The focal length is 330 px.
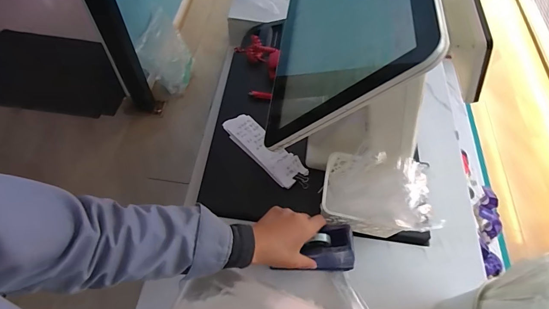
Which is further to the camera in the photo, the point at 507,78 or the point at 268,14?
the point at 507,78

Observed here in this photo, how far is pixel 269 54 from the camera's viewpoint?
75.2 centimetres

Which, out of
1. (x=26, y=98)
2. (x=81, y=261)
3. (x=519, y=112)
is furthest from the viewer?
(x=26, y=98)

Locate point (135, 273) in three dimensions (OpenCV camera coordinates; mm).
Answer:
(-161, 138, 379)

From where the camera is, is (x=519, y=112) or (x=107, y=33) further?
(x=519, y=112)

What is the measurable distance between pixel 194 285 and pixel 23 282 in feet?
0.896

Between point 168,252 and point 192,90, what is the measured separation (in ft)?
5.097

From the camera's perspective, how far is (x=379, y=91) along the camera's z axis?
30.8 centimetres

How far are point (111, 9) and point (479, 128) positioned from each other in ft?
5.500

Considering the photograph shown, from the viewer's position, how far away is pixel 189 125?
1843mm

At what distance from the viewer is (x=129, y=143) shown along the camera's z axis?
1.841m

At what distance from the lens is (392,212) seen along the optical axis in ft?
1.607

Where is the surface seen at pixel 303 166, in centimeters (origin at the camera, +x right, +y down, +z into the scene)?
(5.4, 2.3, 62.3)

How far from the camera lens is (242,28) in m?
0.899

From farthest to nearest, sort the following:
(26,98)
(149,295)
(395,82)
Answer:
(26,98)
(149,295)
(395,82)

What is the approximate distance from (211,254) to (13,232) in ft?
0.679

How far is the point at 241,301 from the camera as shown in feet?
1.738

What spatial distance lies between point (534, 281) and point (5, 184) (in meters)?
0.531

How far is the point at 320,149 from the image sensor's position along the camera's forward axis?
62.0 centimetres

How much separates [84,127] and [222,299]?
164.8 centimetres

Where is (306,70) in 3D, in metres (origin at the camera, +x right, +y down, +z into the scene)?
(0.073, -0.190, 0.740)

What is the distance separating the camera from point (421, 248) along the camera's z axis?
58.7 centimetres

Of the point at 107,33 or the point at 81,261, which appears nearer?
the point at 81,261
